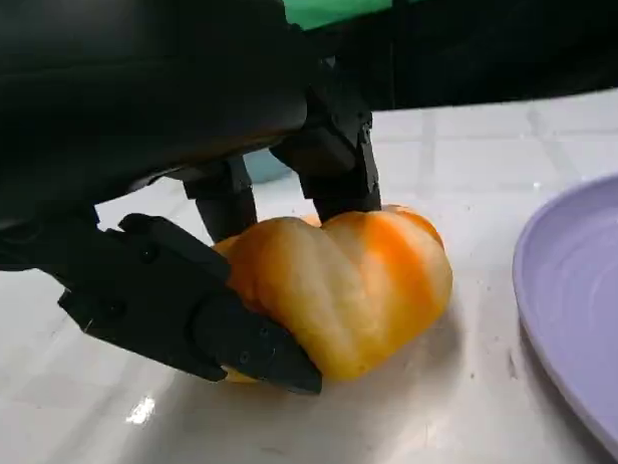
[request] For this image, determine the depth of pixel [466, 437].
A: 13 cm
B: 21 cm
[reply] A: 13 cm
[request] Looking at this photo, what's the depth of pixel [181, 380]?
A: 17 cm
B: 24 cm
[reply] A: 17 cm
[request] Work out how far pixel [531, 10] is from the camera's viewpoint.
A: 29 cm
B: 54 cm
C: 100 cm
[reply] B: 54 cm
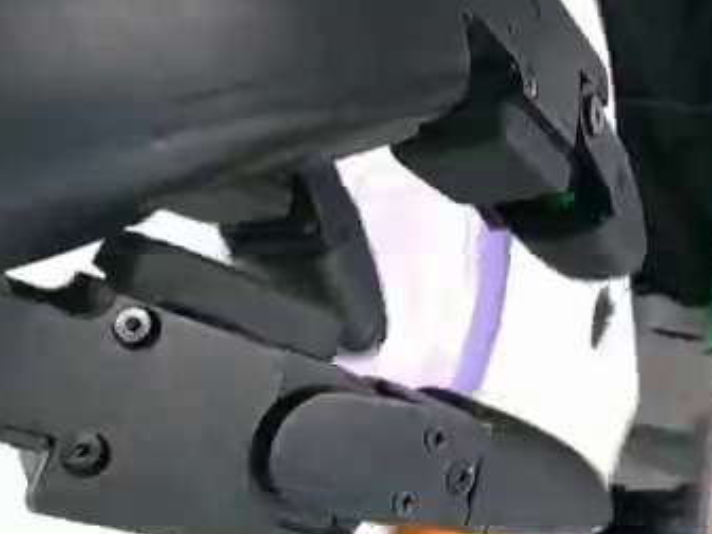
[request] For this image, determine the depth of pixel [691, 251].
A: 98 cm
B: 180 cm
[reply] A: 98 cm
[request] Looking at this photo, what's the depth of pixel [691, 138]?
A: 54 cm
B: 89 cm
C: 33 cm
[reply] B: 89 cm
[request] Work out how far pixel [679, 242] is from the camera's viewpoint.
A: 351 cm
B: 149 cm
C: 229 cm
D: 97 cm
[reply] D: 97 cm
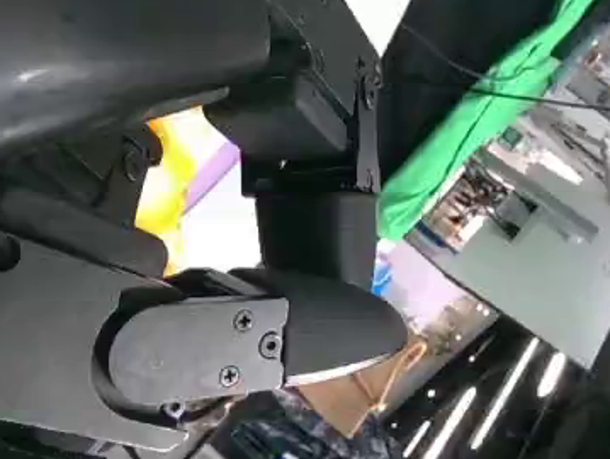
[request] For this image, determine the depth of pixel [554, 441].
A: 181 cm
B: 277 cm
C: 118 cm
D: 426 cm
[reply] D: 426 cm
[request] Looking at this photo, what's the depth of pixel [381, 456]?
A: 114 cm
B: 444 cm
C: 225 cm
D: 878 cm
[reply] C: 225 cm
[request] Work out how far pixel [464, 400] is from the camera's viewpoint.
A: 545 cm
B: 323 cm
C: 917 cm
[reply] A: 545 cm
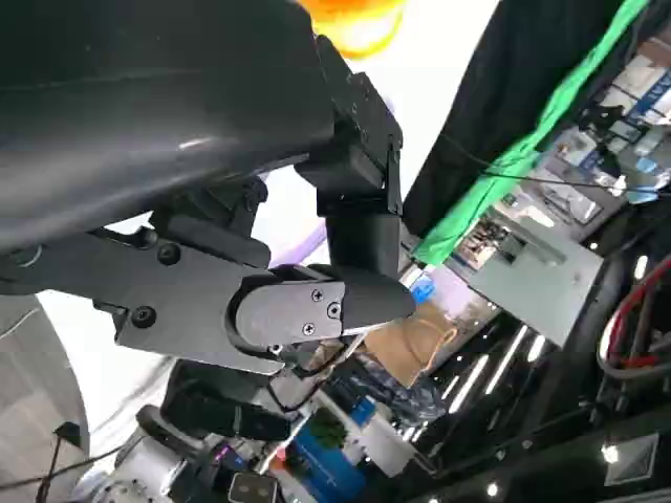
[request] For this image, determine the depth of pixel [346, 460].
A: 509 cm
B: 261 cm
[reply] A: 509 cm
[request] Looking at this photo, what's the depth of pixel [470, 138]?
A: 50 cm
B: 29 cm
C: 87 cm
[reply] C: 87 cm
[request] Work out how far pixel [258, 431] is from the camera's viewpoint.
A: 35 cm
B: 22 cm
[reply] A: 35 cm
